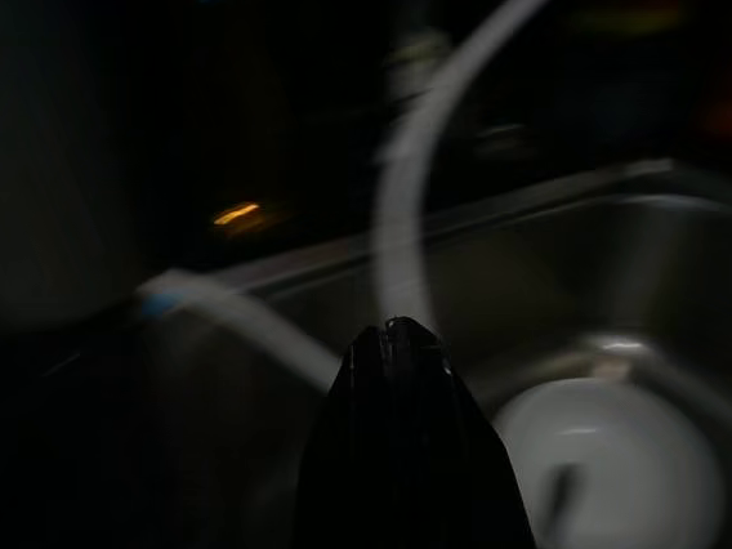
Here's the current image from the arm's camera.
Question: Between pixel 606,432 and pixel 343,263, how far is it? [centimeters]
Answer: ~27.6 cm

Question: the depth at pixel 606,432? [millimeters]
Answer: ~460 mm

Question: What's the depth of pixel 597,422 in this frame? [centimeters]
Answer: ~46.5 cm

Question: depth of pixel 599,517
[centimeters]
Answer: ~42.4 cm

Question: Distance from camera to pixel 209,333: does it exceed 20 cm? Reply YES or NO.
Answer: YES

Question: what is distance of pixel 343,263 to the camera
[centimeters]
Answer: ~38.9 cm

